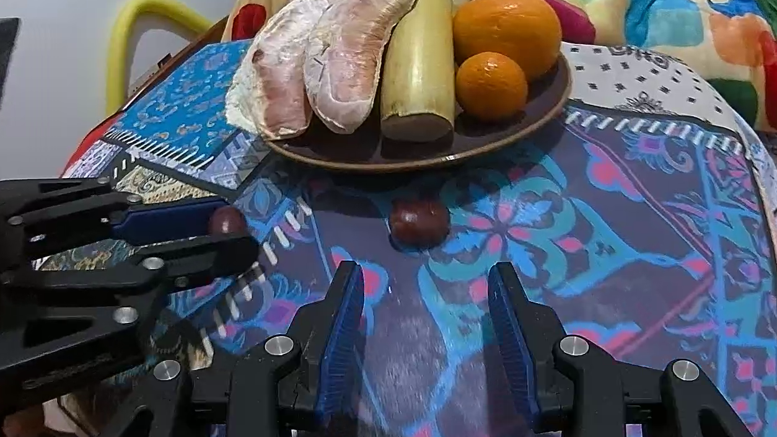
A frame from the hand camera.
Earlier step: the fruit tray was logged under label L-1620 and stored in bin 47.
1. Tell me if the small orange at (491, 85) is wider than 8 cm. Return a boolean.
False
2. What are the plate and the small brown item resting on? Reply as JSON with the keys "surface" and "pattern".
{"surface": "cloth", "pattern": "colourful floral"}
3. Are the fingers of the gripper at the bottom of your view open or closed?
They are open.
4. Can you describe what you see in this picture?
A black gripper with blue-lined fingers reaches toward a small dark brown item on a colourful patterned cloth, with a second gripper at the left and a plate of fruit behind.
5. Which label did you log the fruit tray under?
Label L-1620
